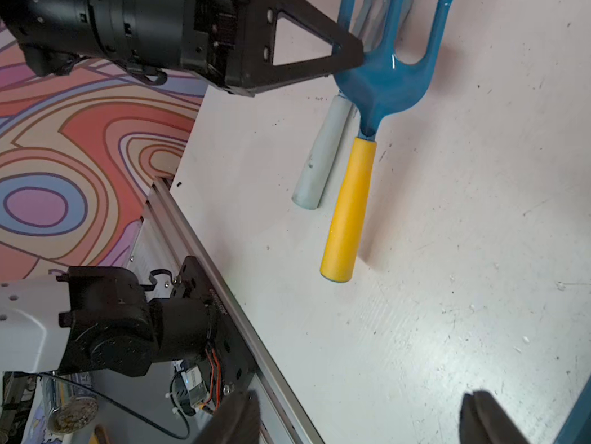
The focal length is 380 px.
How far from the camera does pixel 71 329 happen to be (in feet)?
1.240

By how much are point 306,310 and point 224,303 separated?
0.446 ft

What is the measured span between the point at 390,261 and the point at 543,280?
11.4 cm

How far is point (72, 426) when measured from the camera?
0.699 meters

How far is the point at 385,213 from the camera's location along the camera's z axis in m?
0.303

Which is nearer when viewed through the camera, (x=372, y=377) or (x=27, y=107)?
(x=372, y=377)

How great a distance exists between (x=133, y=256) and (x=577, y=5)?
2.216 feet

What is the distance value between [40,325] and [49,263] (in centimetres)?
36.6

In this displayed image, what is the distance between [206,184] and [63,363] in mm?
243

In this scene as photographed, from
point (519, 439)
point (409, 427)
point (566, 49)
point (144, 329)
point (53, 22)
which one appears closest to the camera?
point (519, 439)

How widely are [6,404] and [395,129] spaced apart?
1.205 metres

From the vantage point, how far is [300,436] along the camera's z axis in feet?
1.114

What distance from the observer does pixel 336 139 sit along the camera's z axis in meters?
0.356

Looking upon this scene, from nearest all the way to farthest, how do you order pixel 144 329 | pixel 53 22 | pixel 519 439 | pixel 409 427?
pixel 519 439 < pixel 53 22 < pixel 409 427 < pixel 144 329

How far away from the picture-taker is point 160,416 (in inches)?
20.76

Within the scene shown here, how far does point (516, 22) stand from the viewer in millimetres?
236

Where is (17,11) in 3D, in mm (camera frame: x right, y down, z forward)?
(-150, -110, 236)

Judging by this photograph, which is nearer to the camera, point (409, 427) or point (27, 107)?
point (409, 427)

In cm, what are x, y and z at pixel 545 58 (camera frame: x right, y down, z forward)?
(16.4, -10.0, 21.8)

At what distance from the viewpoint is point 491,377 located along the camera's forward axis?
0.727ft

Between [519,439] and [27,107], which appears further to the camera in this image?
[27,107]

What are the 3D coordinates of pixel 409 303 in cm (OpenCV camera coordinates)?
(8.6, 5.6, 27.4)

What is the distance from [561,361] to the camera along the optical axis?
19.2 cm
